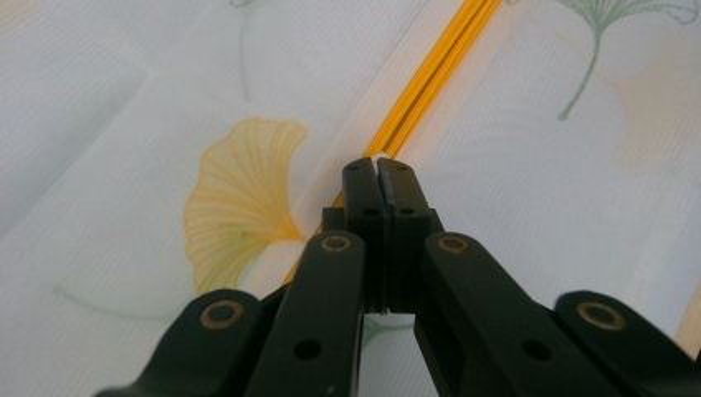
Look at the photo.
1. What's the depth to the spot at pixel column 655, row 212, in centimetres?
roughly 13.0 centimetres
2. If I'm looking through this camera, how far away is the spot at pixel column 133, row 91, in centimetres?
roughly 10.5 centimetres
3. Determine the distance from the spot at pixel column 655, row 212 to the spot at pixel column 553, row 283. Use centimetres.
roughly 5.1 centimetres
